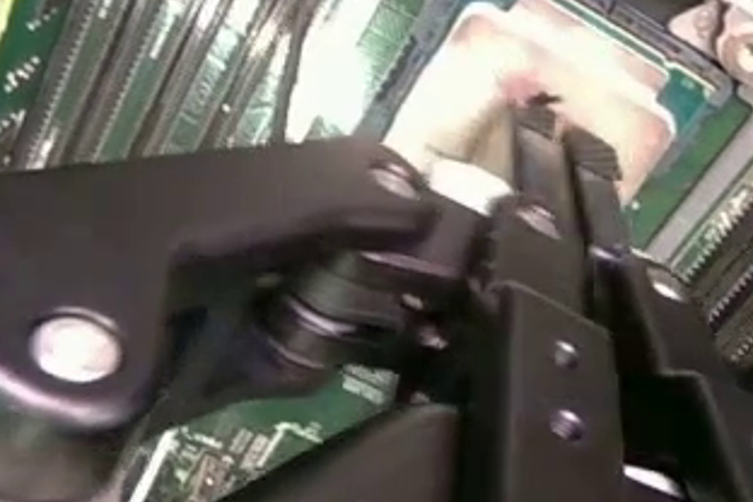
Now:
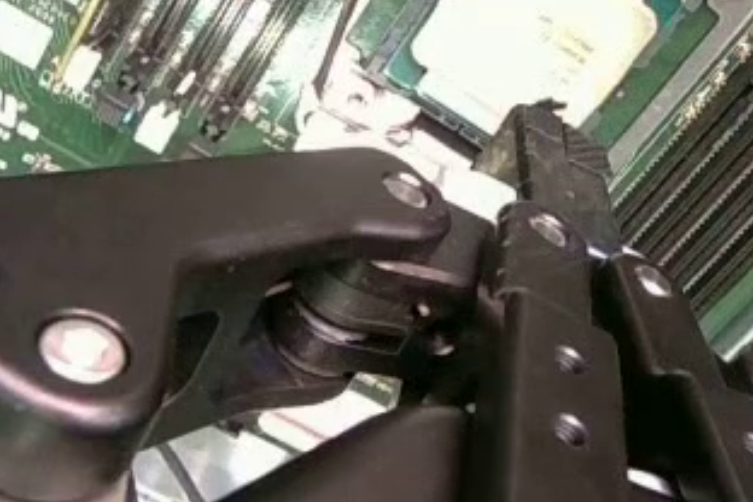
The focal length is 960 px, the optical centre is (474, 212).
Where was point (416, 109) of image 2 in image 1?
hidden
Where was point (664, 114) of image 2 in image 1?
[692, 225]
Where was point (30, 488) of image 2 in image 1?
on the gripper
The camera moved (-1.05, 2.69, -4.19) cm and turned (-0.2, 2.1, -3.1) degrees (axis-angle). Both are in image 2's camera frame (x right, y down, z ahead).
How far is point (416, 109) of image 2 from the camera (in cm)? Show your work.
Match in image 1: hidden, so can't triangulate
Depth ≈ 21.8 cm
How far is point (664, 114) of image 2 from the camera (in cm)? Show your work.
Match in image 1: (692, 225)
Lens distortion: small
With the camera's turn undone = (692, 225) rotated by (0.2, -2.1, 3.1) degrees = (654, 232)
Parallax in y = 232 − 114 = 118 px
Pixels from centre = 232 − 212 = 20 px
Depth = (focal length × move down − pixels from centre × move ahead) / parallax = (960 × 2.69 − 20 × (-4.19)) / 118 = (2582.4 − (-83.8)) / 118 = 2666.2 / 118 = 22.6 cm
